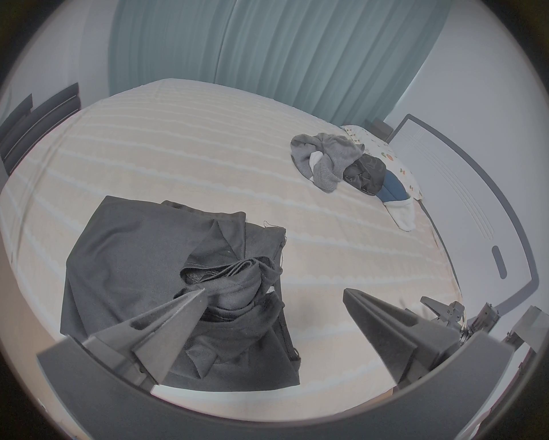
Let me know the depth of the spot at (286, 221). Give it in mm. 271 mm, roughly.
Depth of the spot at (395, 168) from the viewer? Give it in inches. 24.7 in.
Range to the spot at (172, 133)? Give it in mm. It's 318 mm away.
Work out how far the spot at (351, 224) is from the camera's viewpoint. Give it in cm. 33.2 cm.
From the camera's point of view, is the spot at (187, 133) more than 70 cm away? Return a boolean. false
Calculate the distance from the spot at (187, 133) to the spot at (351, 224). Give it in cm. Close to 49.3 cm.
